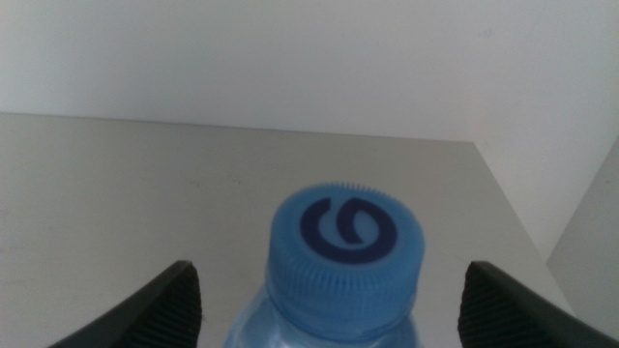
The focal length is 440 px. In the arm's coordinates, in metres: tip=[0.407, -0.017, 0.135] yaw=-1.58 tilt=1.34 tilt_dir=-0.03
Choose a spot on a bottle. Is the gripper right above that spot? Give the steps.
Bottle: at (334, 300)
Going straight down, the gripper lands: below the image
Error right in the image ≈ 0.017 m
Error up in the image ≈ 0.092 m
Image right, in the arm's axes = (cos(yaw), sin(yaw)) = (cos(-1.58), sin(-1.58)) = (-0.009, -1.000)
Image up, in the arm's axes = (-sin(yaw), cos(yaw)) = (1.000, -0.009)
Move = error right × image right + error up × image up = 0.017 × (-0.009, -1.000) + 0.092 × (1.000, -0.009) = (0.092, -0.018) m
New position = tip + move = (0.407, -0.017) + (0.092, -0.018) = (0.499, -0.035) m
Distance to move = √(0.092² + (-0.018)²) = 0.094 m
Lined up (within 0.02 m)? 0.094 ≥ 0.02, so no
